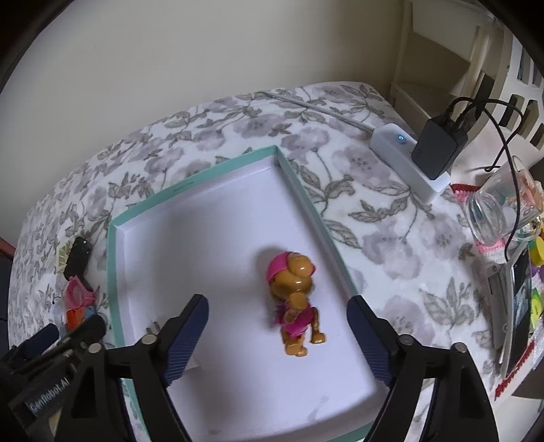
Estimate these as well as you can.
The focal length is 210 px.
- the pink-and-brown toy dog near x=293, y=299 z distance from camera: 11.7 cm
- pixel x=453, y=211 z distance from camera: 18.9 cm
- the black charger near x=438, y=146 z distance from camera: 14.3 cm
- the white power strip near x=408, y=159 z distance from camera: 19.3 cm
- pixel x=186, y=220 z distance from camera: 21.7 cm
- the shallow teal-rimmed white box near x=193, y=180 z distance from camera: 21.2 cm
